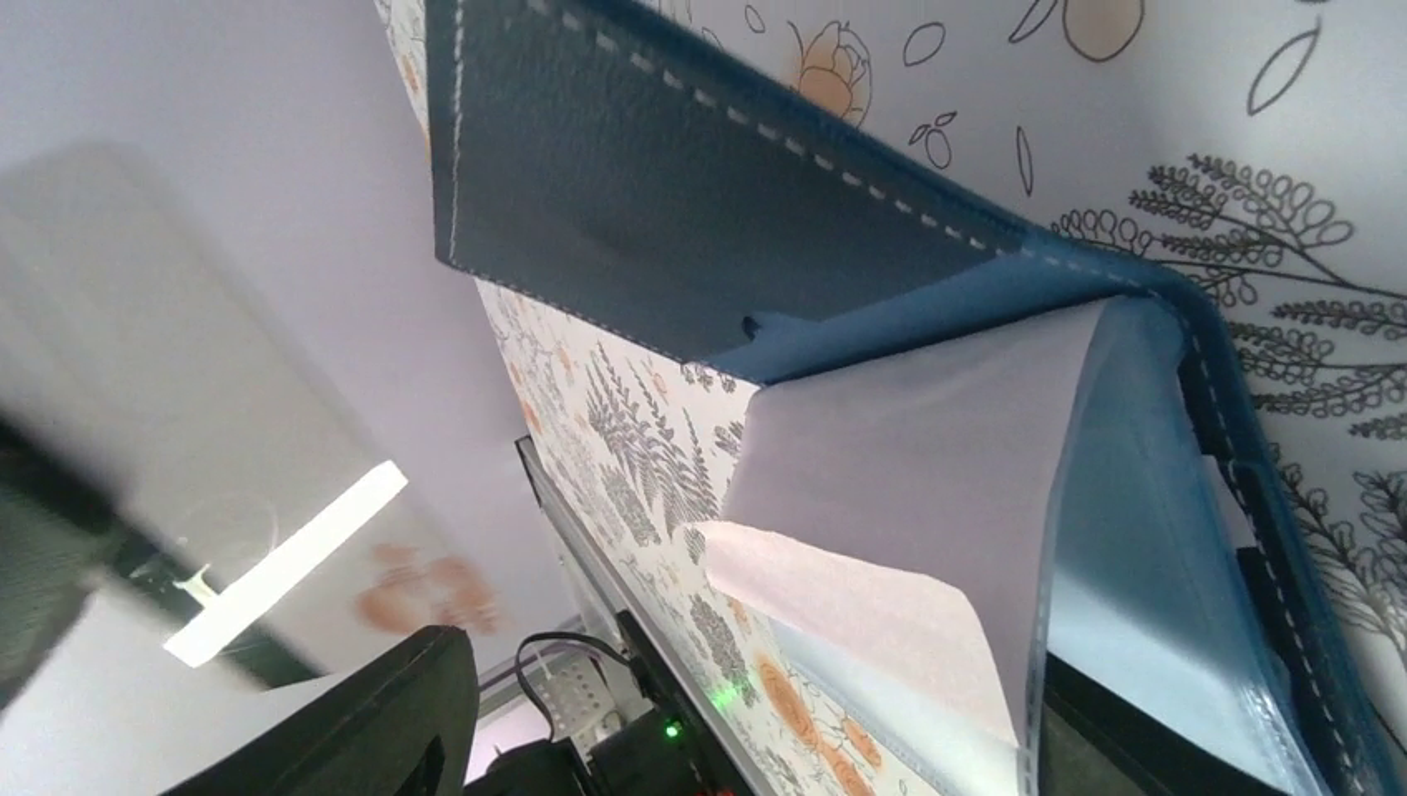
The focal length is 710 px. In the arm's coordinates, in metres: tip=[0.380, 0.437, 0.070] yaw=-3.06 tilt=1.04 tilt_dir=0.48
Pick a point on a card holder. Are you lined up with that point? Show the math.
Card holder: pixel (657, 194)
Going straight down, the gripper lands at: (828, 592)
Error right in the image ≈ -0.033 m
Error up in the image ≈ 0.049 m
Image right, in the arm's axes = (cos(yaw), sin(yaw)) = (cos(-3.06), sin(-3.06)) = (-0.997, -0.082)
Image up, in the arm's axes = (-sin(yaw), cos(yaw)) = (0.082, -0.997)
Move = error right · image right + error up · image up = -0.033 · (-0.997, -0.082) + 0.049 · (0.082, -0.997) = (0.037, -0.046) m
New position = tip + move = (0.380, 0.437) + (0.037, -0.046) = (0.417, 0.391) m
Distance to move = √(0.037² + (-0.046)²) = 0.059 m
Lined up (within 0.02 m)? 0.059 ≥ 0.02, so no
